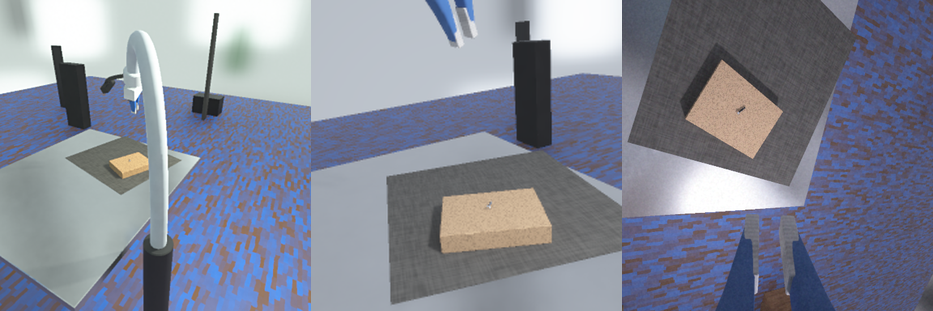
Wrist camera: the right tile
<question>Say whether the box near x=725, y=106 sits closer to the lens than pixel x=685, y=275 does. Reply YES or NO.</question>
<answer>YES</answer>
<question>Under 140 millimetres from the camera, pixel x=637, y=13? Reply YES or NO.</question>
<answer>NO</answer>
<question>Out of pixel x=645, y=261 and pixel x=669, y=12, which is closer in?</question>
<answer>pixel x=669, y=12</answer>
<question>What's the distance from my viewpoint to pixel x=870, y=66?</question>
<answer>1414 millimetres</answer>
<question>Tell me how far into the scene pixel x=858, y=273 sits, measured from the camera.</question>
<answer>2323 millimetres</answer>
<question>I'd like the distance from the camera to pixel x=829, y=66.</question>
<answer>456 millimetres</answer>
